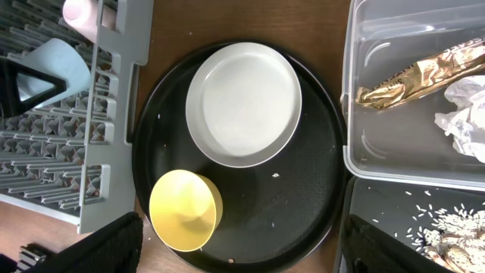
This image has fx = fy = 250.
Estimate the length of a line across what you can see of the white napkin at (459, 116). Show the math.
Real size ≈ 7.7 cm
Edge pixels: (459, 80), (459, 152)
Apparent size = 152 − 80 = 72 px
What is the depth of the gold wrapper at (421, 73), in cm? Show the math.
Real size ≈ 3.9 cm
Edge pixels: (417, 62), (430, 93)
Apparent size = √((430 − 417)² + (93 − 62)²) = 34 px
Depth = focal length × real size / apparent size = 250 × 3.9 / 34 = 28.7 cm
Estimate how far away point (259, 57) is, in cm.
37.5
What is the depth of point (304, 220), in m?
0.342
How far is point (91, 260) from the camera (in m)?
0.065
